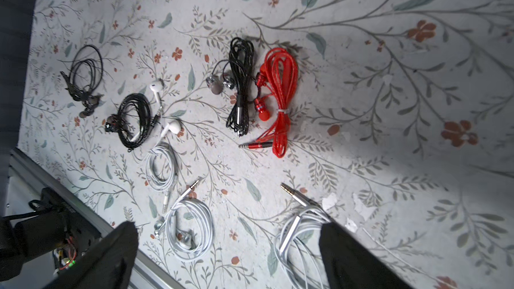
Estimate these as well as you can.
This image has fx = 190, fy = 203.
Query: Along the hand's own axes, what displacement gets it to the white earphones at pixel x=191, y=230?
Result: 2.0 inches left, 5.4 inches down, 3.9 inches forward
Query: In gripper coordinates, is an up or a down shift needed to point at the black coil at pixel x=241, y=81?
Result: Up
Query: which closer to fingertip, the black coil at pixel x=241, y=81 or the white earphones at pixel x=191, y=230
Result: The black coil
